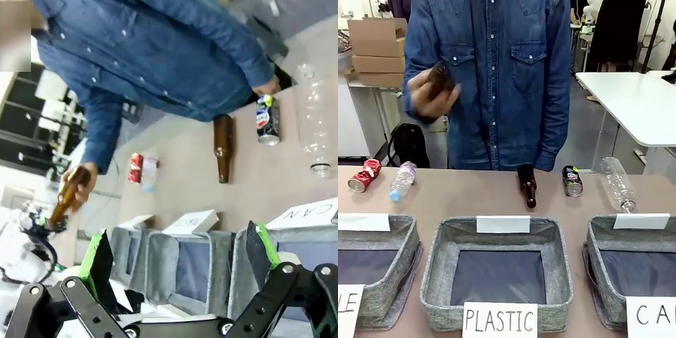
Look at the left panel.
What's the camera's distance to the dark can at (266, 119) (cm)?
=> 55.7 centimetres
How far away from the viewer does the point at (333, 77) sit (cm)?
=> 46.3 centimetres
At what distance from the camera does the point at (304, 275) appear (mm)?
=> 93 millimetres
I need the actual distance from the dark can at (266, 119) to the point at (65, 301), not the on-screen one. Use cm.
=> 56.4 centimetres
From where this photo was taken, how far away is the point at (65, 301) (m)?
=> 0.091 metres
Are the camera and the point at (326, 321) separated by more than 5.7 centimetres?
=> yes
